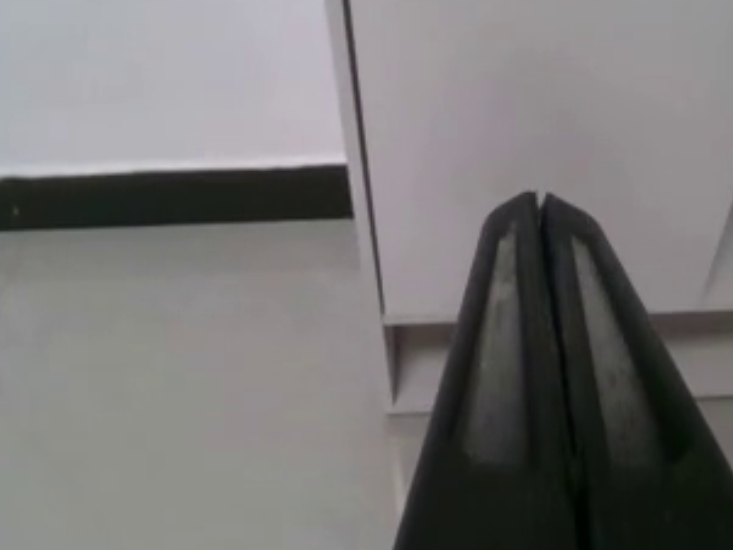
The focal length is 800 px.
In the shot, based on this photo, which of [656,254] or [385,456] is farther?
[385,456]

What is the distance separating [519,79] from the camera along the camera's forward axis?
391 mm

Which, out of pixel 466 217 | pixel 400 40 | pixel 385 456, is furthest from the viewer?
pixel 385 456

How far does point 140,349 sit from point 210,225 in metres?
0.14

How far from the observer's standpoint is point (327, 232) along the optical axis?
0.75 m

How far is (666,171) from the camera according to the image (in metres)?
0.43

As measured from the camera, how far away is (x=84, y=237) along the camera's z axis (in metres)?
0.77

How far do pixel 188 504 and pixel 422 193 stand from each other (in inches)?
11.83

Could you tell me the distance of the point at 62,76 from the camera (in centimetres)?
66.8

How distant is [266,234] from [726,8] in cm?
48.3

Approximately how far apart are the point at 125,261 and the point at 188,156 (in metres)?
0.11

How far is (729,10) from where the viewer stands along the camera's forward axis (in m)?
0.36

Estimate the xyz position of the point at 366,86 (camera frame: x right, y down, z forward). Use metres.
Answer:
(0.000, -0.093, 0.395)

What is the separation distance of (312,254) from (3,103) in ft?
0.91

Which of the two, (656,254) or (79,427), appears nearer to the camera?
(656,254)

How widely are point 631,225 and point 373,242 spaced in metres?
0.15

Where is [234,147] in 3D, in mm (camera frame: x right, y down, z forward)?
(-113, -112, 713)

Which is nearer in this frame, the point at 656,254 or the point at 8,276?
the point at 656,254

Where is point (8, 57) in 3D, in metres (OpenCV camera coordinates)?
(-0.277, -0.171, 0.657)

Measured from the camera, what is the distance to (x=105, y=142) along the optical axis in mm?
713

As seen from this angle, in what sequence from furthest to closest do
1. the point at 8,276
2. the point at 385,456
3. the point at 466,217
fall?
the point at 8,276 → the point at 385,456 → the point at 466,217

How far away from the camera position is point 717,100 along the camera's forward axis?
394 mm

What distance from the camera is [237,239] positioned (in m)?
0.75
